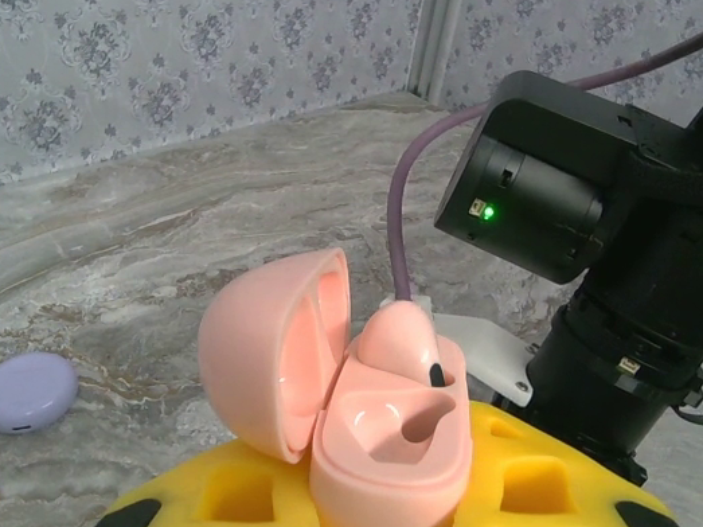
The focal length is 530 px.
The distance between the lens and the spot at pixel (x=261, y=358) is seven centimetres.
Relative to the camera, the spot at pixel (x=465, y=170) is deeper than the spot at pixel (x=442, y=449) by twelve centimetres.
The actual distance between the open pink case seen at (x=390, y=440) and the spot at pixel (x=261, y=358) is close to two centimetres.
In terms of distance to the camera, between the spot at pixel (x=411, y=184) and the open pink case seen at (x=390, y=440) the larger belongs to the spot at pixel (x=411, y=184).
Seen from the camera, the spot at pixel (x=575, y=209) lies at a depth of nineteen centimetres.
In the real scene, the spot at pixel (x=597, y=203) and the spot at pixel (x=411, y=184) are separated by forty centimetres, point to point.
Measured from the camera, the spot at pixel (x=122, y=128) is fifty-five centimetres away.
